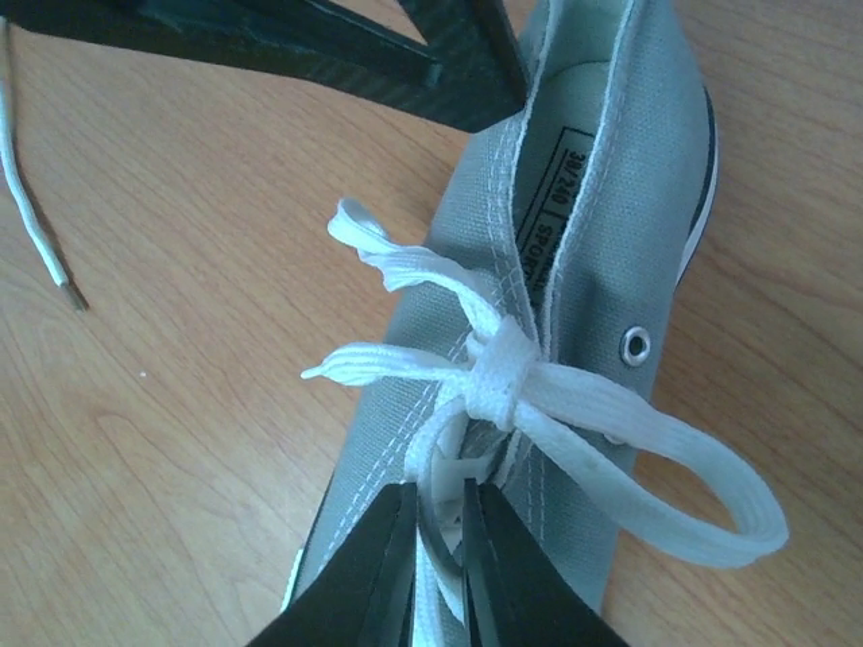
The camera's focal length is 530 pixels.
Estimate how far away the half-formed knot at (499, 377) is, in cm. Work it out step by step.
Actual span ≈ 1.7 cm
Edge pixels: (484, 419), (518, 327)
Span in pixels = √((518 - 484)² + (419 - 327)²) = 98 px
Distance from the camera = focal length × actual span / span in pixels = 530 × 1.7 / 98 = 9.2 cm
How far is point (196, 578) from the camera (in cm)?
19.3
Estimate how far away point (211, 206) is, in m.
0.22
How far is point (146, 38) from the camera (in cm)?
7.8
